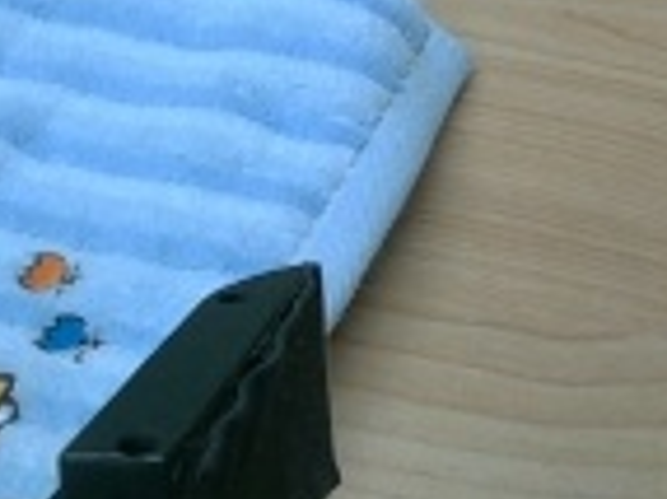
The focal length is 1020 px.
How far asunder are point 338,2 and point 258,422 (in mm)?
159

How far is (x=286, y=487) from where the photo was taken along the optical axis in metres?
0.09

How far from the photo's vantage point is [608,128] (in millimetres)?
218

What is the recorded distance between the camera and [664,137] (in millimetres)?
212

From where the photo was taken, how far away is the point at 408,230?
21.0 cm

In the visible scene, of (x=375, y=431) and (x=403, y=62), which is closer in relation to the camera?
(x=375, y=431)

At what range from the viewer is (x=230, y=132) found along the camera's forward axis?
0.688 feet

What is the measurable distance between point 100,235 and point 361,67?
0.199ft

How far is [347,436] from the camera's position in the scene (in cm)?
18.1

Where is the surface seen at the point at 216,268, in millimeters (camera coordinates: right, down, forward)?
(-19, 3, 188)

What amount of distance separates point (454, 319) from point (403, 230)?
0.086 feet

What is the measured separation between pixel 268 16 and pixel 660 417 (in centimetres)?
12.1

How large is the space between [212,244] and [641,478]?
8.6cm

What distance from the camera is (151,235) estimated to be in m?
0.20

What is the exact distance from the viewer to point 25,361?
186 millimetres

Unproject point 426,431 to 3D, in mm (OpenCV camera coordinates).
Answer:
(17, 32, 178)

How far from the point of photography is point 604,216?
0.20 m

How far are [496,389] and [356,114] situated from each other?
63 mm

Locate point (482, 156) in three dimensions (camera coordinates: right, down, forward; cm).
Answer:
(3.3, -2.0, 22.0)
